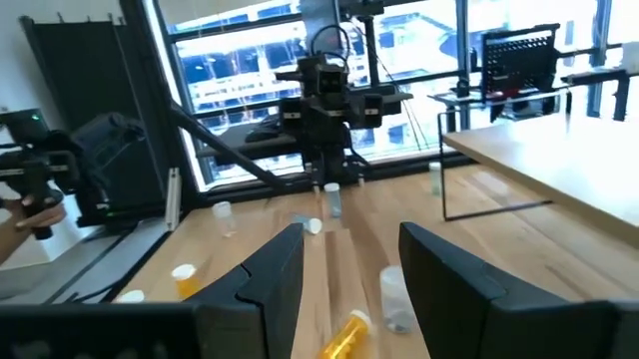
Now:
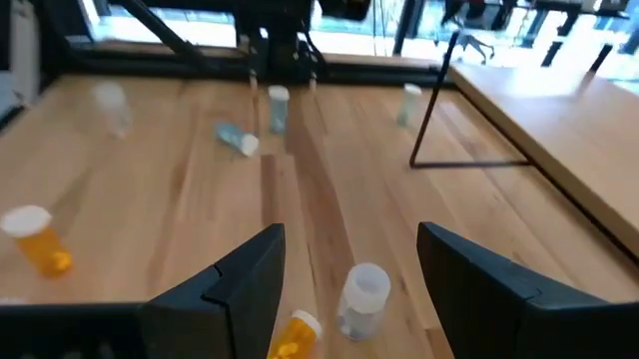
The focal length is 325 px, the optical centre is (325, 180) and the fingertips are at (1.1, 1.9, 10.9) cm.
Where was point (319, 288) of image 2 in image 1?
[371, 306]
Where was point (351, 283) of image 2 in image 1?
[383, 283]
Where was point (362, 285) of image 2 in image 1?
[390, 282]
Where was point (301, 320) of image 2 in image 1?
[356, 316]
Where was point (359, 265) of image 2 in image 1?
[388, 269]
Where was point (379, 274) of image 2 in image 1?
[398, 274]
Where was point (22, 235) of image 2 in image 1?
[180, 279]
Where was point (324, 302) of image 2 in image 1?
[376, 313]
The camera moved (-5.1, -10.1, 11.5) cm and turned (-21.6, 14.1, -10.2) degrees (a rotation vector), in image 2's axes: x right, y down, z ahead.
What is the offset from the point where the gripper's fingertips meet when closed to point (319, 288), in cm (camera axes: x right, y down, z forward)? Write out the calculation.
Same point in image 1: (371, 306)
Lens distortion: small
With the camera's turn undone = (371, 306) rotated by (21.6, -14.1, 10.2) degrees = (279, 177)
Parallax in y = 177 − 288 = -111 px
Pixels from centre = 177 − 180 = -3 px
Depth = (focal length × move down − pixels from centre × move ahead) ÷ parallax = (325 × (-10.1) − (-3) × 11.5) ÷ (-111) = (-3282.5 − (-34.5)) ÷ (-111) = -3248 ÷ (-111) = 29.3 cm
Right of the camera = (x − centre x) × depth ÷ focal length = (319 − 325) × 29.3 ÷ 325 = -0.5 cm
Down from the camera = (y − centre y) × depth ÷ focal length = (288 − 180) × 29.3 ÷ 325 = 9.7 cm
Offset = (right, down, depth) − fingertips = (-0.5, 9.7, 29.3) − (1.1, 1.9, 10.9) = (-1.6, 7.8, 18.4) cm
Between the fingers? no
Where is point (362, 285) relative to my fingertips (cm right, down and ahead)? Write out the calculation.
Same point in image 1: (390, 282)
Lens distortion: small
With the camera's turn undone = (390, 282) rotated by (21.6, -14.1, 10.2) degrees = (300, 158)
Parallax in y = 158 − 285 = -127 px
Pixels from centre = 158 − 180 = -22 px
Depth = (focal length × move down − pixels from centre × move ahead) ÷ parallax = (325 × (-10.1) − (-22) × 11.5) ÷ (-127) = (-3282.5 − (-253)) ÷ (-127) = -3029.5 ÷ (-127) = 23.9 cm
Right of the camera = (x − centre x) × depth ÷ focal length = (362 − 325) × 23.9 ÷ 325 = 2.7 cm
Down from the camera = (y − centre y) × depth ÷ focal length = (285 − 180) × 23.9 ÷ 325 = 7.7 cm
Offset = (right, down, depth) − fingertips = (2.7, 7.7, 23.9) − (1.1, 1.9, 10.9) = (1.6, 5.8, 13.0) cm
Between the fingers? no
